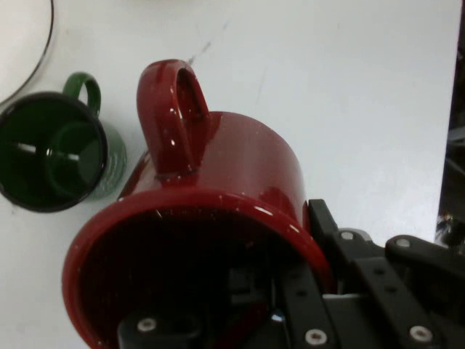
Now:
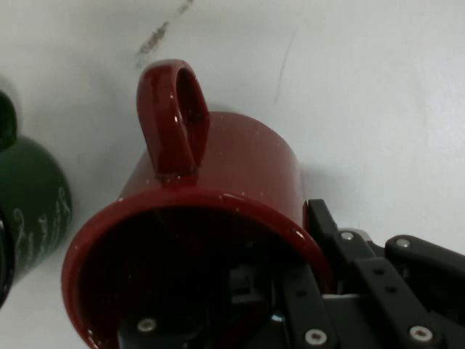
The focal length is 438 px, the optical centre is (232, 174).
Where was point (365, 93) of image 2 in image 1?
[308, 100]
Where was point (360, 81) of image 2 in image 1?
[305, 93]
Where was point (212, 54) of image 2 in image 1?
[218, 74]
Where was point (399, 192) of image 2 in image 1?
[330, 161]
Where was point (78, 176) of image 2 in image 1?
[131, 144]
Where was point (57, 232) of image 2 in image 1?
[119, 170]
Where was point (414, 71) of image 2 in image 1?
[335, 89]
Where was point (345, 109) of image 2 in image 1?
[296, 109]
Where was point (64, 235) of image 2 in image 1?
[119, 178]
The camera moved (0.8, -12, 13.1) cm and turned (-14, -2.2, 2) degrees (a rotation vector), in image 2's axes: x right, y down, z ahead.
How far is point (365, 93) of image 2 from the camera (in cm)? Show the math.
In image 1: (308, 100)
Lens distortion: small
With the camera's turn undone = (308, 100) rotated by (14, 2.2, -2) degrees = (327, -22)
Disparity in y = -22 − 93 = -115 px
Pixels from centre = -22 − 174 = -196 px
Depth = (focal length × move down − pixels from centre × move ahead) ÷ disparity = (438 × (-12) − (-196) × 13.1) ÷ (-115) = (-5256 − (-2567.6)) ÷ (-115) = -2688.4 ÷ (-115) = 23.4 cm
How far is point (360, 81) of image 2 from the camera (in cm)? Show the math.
In image 1: (305, 93)
Lens distortion: small
With the camera's turn undone = (305, 93) rotated by (14, 2.2, -2) degrees = (324, -30)
Disparity in y = -30 − 81 = -111 px
Pixels from centre = -30 − 174 = -204 px
Depth = (focal length × move down − pixels from centre × move ahead) ÷ disparity = (438 × (-12) − (-204) × 13.1) ÷ (-111) = (-5256 − (-2672.4)) ÷ (-111) = -2583.6 ÷ (-111) = 23.3 cm
